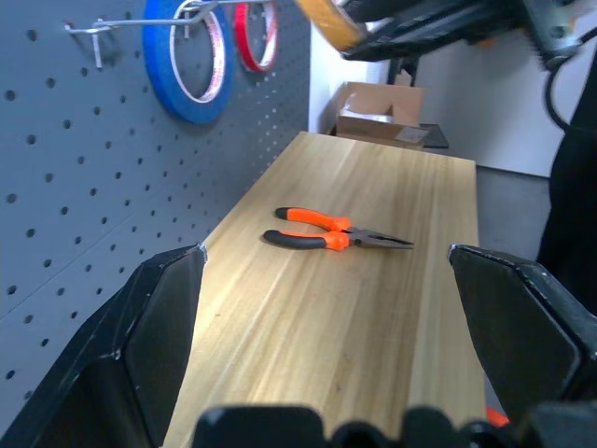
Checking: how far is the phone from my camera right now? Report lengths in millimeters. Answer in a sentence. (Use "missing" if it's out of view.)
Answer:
missing
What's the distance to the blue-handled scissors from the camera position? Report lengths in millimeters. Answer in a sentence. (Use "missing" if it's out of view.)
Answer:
missing
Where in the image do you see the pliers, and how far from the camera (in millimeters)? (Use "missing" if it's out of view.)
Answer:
335,233, 412 mm
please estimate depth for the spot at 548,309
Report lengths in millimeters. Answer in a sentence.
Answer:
The distance from the camera to the spot at 548,309 is 67 mm.
